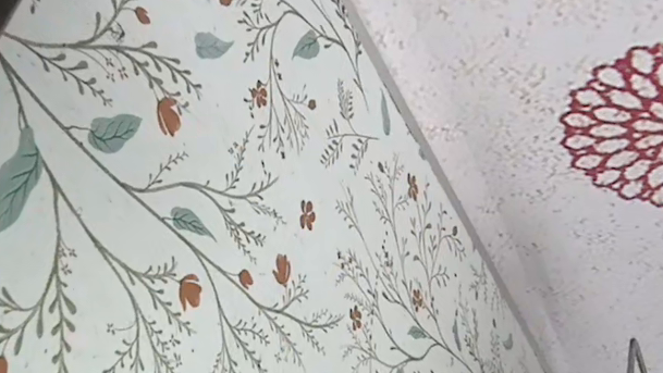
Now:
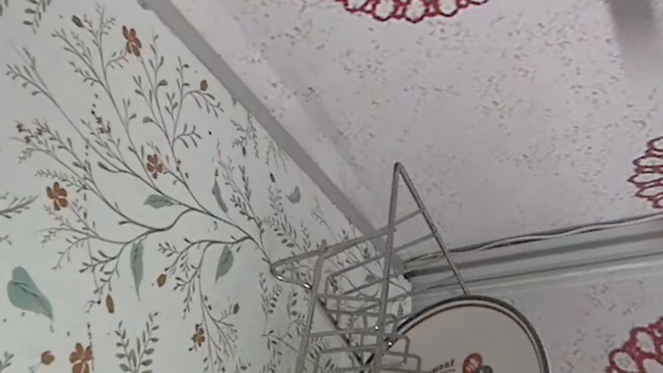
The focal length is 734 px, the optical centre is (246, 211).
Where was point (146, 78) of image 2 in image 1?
[418, 221]
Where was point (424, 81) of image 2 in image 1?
[649, 257]
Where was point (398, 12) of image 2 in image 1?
[645, 195]
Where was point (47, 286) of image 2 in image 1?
out of view
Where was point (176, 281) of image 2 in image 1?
out of view
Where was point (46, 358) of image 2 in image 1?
out of view
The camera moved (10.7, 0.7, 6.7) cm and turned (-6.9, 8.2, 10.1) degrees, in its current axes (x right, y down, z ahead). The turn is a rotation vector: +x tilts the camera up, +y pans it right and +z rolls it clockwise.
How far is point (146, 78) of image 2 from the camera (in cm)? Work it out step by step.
Same point in image 1: (418, 221)
Lens distortion: small, but non-square pixels can throw off triangulation
Depth ≈ 47.6 cm
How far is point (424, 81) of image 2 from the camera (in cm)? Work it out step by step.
Same point in image 1: (649, 257)
Lens distortion: small, but non-square pixels can throw off triangulation
Depth ≈ 62.8 cm
